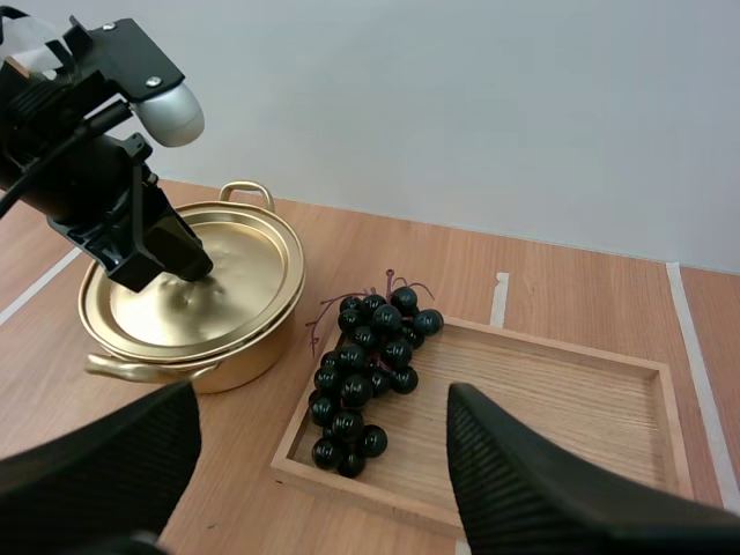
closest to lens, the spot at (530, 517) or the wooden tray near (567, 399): the spot at (530, 517)
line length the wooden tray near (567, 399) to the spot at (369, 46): 331 mm
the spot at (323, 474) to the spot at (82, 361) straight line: 243 mm
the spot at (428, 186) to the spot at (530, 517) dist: 424 mm
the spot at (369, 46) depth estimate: 384 mm
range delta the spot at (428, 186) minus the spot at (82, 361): 88 mm
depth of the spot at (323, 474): 288 mm
